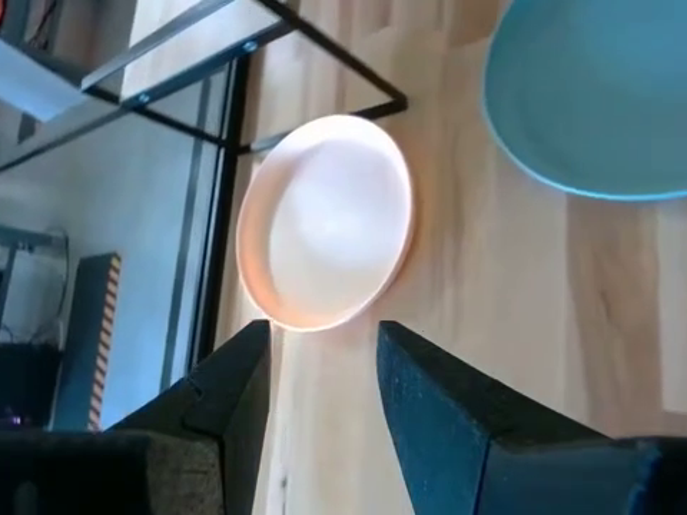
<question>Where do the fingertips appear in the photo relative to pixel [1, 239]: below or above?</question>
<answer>Below.</answer>
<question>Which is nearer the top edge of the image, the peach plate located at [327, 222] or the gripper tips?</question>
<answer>The peach plate located at [327, 222].</answer>
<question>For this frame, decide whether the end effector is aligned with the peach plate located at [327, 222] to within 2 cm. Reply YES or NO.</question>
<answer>NO.</answer>
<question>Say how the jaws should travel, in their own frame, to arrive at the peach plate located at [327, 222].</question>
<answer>2.3 cm to the right, 5.3 cm down, 30.3 cm forward.</answer>
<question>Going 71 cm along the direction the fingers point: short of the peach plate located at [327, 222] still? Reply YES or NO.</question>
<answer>NO.</answer>
